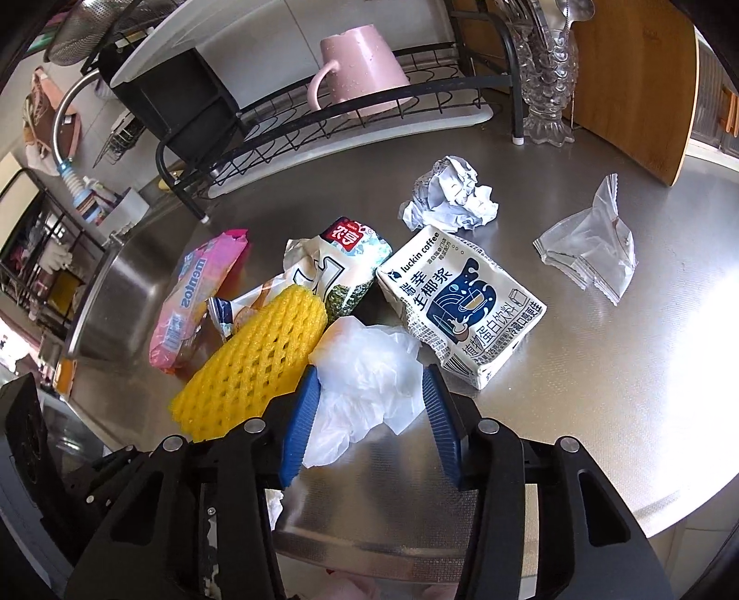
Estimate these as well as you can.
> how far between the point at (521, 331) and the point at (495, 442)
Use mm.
About 62 mm.
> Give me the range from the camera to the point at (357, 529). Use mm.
About 114 mm.
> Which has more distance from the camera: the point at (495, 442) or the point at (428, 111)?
The point at (428, 111).
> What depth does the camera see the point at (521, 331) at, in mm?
About 113 mm.
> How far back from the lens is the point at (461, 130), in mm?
About 257 mm.
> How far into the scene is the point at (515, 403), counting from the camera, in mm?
About 124 mm.
